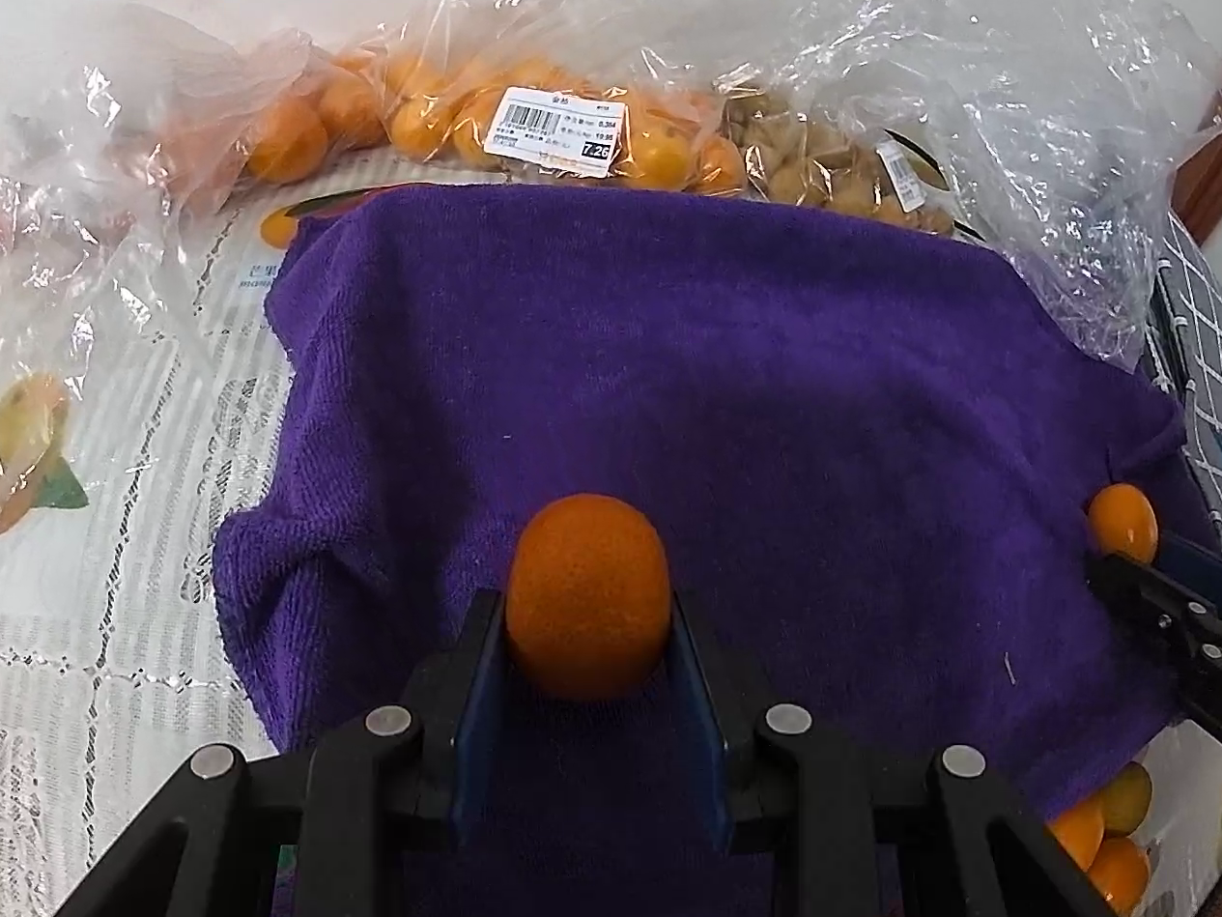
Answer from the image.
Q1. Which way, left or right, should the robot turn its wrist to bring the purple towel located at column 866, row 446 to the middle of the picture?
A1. Right.

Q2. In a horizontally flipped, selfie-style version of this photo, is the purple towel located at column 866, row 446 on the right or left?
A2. Left.

